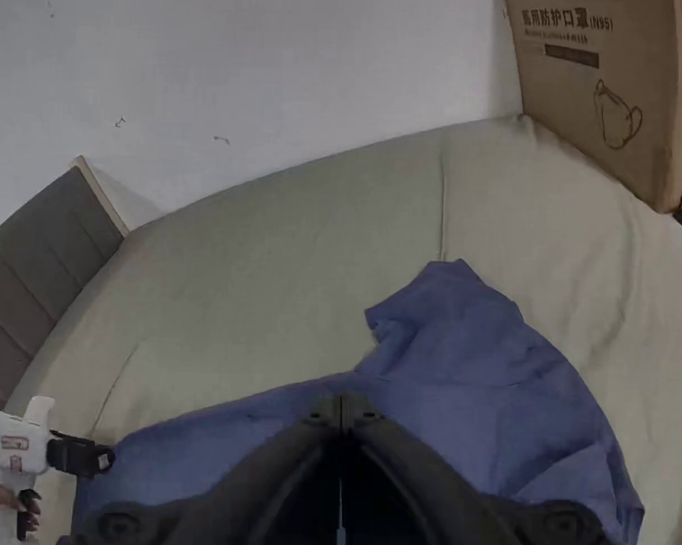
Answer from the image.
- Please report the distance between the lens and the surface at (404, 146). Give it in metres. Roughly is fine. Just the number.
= 0.79
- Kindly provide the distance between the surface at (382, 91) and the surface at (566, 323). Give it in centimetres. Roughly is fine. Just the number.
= 78
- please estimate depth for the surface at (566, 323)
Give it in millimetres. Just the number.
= 281
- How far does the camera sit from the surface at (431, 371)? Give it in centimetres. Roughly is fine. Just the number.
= 28
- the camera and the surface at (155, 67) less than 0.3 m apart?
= No
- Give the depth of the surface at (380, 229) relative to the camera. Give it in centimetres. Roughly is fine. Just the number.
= 52
